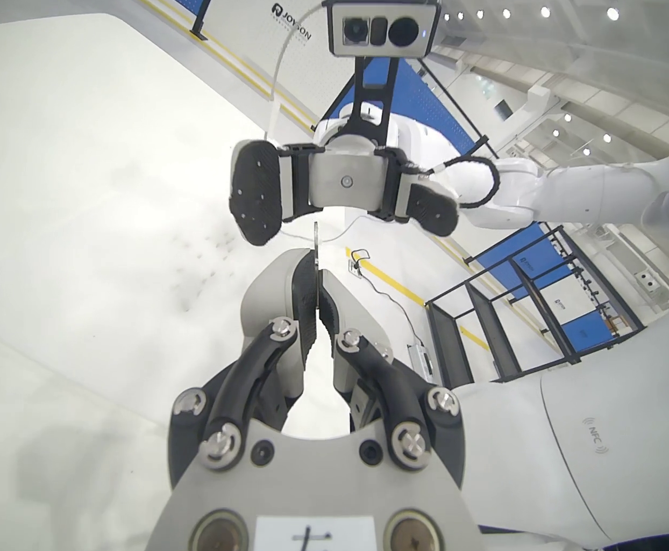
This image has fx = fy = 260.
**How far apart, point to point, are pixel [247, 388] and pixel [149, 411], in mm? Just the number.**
170

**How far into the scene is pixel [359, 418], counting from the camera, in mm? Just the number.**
88

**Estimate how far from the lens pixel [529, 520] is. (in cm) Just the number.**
27.7

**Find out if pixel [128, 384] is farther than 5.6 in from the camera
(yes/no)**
yes

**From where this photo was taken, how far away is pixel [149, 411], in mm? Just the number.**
178

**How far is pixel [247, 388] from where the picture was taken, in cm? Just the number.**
7.1

